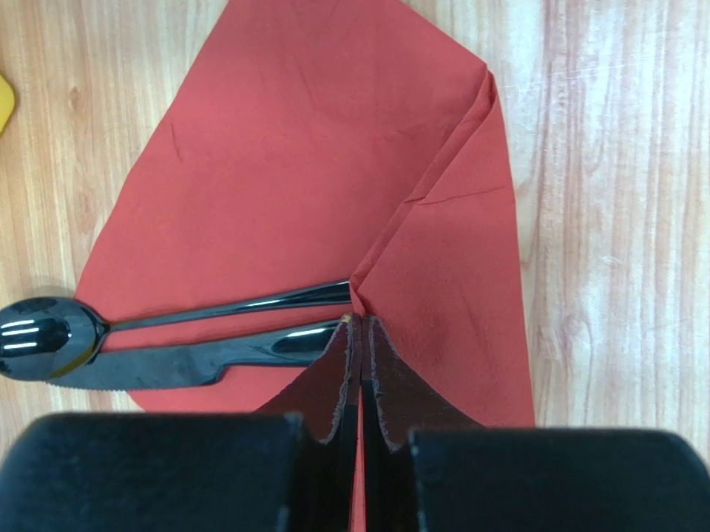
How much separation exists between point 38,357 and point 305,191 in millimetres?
144

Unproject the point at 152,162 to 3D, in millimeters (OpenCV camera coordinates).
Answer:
(-84, -43, 200)

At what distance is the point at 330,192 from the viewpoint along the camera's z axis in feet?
0.572

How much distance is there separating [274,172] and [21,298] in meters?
0.159

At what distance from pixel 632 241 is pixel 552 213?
0.083 feet

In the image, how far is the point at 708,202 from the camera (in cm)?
13.8

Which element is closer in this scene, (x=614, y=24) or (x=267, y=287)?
(x=614, y=24)

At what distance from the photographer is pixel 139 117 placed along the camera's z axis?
0.662 feet

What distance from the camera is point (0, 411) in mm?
261

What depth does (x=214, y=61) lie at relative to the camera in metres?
0.185

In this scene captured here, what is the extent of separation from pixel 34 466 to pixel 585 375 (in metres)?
0.160

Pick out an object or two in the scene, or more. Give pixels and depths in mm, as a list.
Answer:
- napkin [308, 167]: 176 mm
- spoon [40, 336]: 212 mm
- knife [173, 363]: 208 mm

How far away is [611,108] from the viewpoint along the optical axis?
14.3 centimetres

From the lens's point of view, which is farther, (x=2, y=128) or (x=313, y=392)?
(x=2, y=128)

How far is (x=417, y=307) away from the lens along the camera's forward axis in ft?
0.536

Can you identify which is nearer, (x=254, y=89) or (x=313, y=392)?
(x=313, y=392)

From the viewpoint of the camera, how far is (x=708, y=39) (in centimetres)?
13.3

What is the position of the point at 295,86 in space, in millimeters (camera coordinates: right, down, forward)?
(-21, -65, 174)
